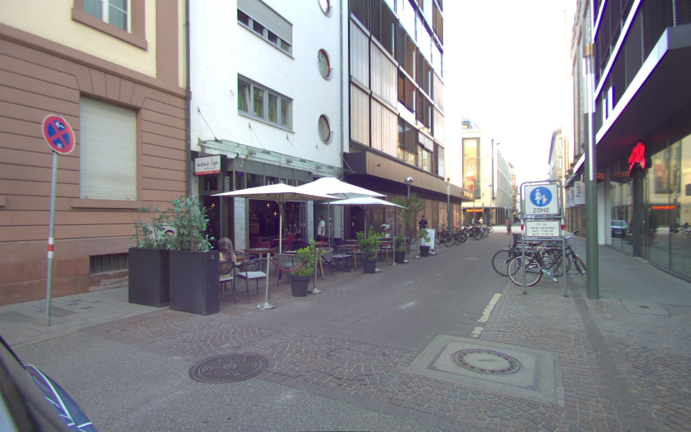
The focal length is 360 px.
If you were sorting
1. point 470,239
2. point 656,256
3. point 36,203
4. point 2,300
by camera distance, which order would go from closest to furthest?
point 2,300 < point 36,203 < point 656,256 < point 470,239

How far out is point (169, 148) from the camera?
9159 mm

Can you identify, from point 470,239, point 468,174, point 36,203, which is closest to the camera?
point 36,203

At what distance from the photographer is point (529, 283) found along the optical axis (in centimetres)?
795

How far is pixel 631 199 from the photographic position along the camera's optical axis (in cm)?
1281

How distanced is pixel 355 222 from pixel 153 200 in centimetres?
1181

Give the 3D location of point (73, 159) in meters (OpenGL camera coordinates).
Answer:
(-5.40, 1.09, -7.28)

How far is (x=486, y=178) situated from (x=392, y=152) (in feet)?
166

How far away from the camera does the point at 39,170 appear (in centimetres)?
680

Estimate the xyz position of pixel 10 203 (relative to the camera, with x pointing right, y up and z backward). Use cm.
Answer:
(-588, 19, -640)

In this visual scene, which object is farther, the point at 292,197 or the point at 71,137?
the point at 292,197

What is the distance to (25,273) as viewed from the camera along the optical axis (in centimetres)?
656

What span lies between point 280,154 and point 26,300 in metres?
8.36

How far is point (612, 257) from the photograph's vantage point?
12438 millimetres

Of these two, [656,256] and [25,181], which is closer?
[25,181]

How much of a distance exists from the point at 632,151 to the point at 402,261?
9.75 m

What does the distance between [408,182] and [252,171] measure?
911cm

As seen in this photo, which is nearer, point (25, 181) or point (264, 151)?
point (25, 181)

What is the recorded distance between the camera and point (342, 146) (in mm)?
17130

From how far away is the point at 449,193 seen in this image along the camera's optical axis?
26512mm

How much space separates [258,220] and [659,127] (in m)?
16.6

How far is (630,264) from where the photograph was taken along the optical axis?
10.8 m

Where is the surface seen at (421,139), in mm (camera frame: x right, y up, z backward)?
(6453, 5785, -28431)
